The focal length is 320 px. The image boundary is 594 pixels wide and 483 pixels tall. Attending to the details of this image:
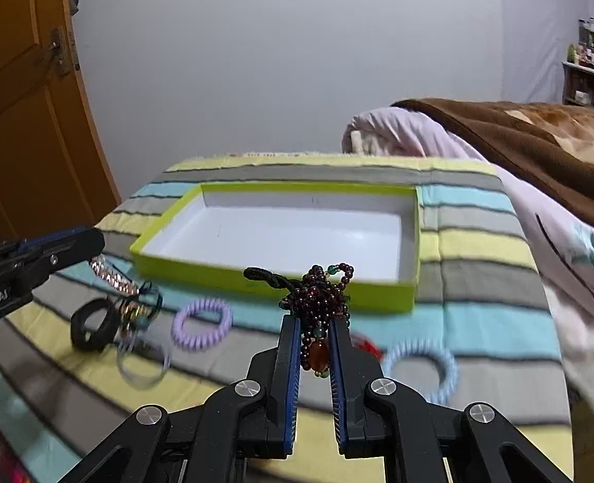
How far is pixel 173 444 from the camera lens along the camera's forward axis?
2.33 inches

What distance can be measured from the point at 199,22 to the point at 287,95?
1.673 feet

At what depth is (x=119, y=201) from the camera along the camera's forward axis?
1062mm

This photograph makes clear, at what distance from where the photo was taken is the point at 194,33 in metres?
1.06

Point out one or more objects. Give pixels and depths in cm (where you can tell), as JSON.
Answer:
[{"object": "hair rings", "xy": [203, 316]}, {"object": "blanket", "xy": [469, 269], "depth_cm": 25.2}, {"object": "tray", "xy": [279, 238], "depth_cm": 33.7}]

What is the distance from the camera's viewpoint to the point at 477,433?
0.172ft

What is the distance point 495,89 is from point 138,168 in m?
1.95

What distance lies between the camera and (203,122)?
129.0 cm

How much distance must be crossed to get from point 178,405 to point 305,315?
142 millimetres

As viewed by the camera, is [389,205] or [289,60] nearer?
[389,205]

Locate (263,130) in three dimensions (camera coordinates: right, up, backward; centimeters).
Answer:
(-15.2, 49.2, -136.5)

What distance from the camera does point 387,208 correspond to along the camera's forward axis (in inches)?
13.57

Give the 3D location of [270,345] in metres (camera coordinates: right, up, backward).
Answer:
(-0.020, -0.077, -0.230)

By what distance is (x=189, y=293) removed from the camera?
11.33 inches

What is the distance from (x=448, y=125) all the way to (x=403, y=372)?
0.59 meters

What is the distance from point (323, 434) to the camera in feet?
0.55

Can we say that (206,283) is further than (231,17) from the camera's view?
No

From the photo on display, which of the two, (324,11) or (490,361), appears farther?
(324,11)
